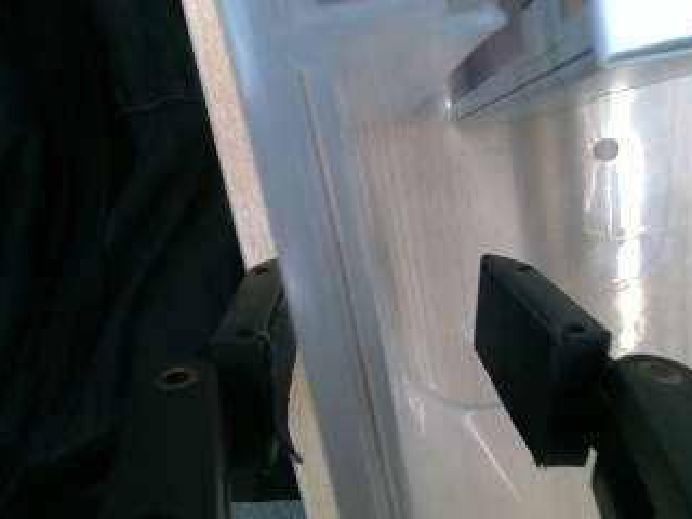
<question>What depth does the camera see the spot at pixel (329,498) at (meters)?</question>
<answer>0.155 meters</answer>
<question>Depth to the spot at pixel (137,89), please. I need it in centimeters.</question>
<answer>18.0 centimeters</answer>
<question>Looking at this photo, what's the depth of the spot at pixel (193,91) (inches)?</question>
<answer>7.1 inches</answer>
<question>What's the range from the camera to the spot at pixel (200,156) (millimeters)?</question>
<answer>187 millimeters</answer>
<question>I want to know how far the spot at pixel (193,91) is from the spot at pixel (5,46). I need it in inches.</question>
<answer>2.3 inches</answer>
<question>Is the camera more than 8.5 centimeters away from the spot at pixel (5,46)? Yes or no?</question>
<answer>yes</answer>
